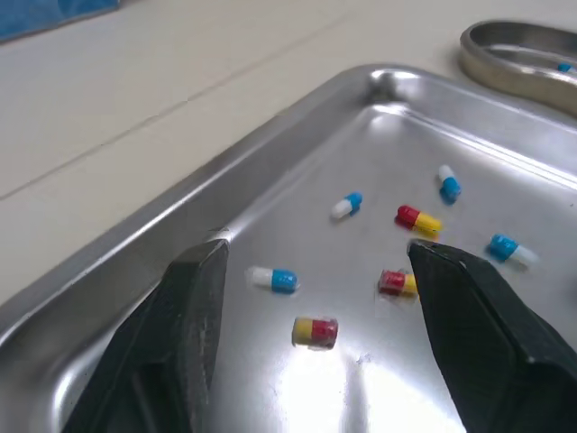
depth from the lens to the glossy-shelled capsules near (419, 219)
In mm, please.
Around 177 mm
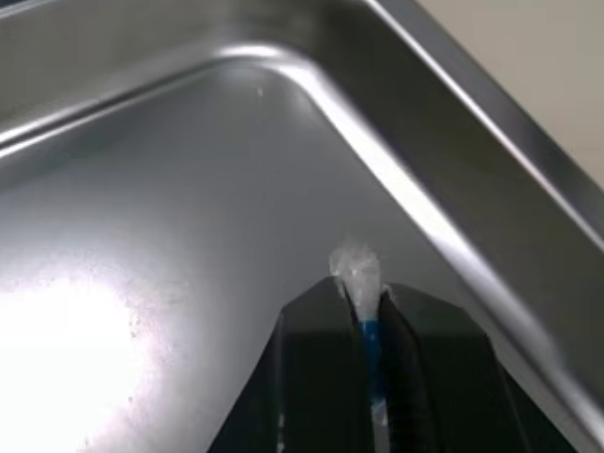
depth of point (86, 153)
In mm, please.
Around 177 mm
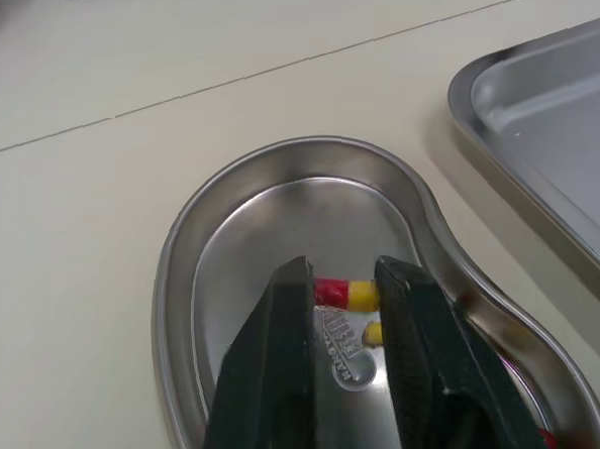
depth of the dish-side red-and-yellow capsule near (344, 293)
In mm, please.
Around 134 mm
